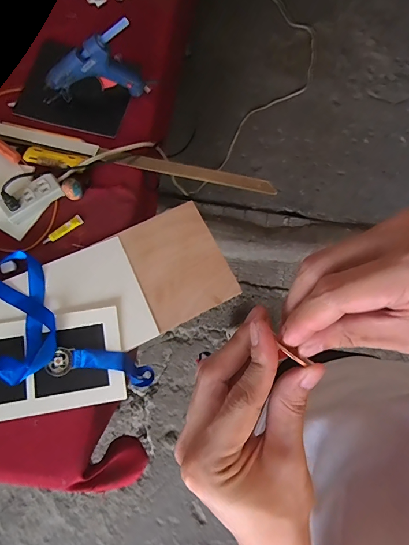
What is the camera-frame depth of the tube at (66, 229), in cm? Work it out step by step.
Edges: (44, 244), (81, 218)
Physical span parallel to the image plane ≈ 8.4 cm
Span in the image = √((81 - 44)² + (244 - 218)²) = 45 px
Focal length ≈ 370 px
Distance = focal length × physical span / span in the image = 370 × 8.4 / 45 = 69.1 cm
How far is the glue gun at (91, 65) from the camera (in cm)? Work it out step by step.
Edges: (49, 101), (137, 73)
Physical span parallel to the image plane ≈ 16.8 cm
Span in the image = √((137 - 49)² + (101 - 73)²) = 92 px
Distance = focal length × physical span / span in the image = 370 × 16.8 / 92 = 67.6 cm
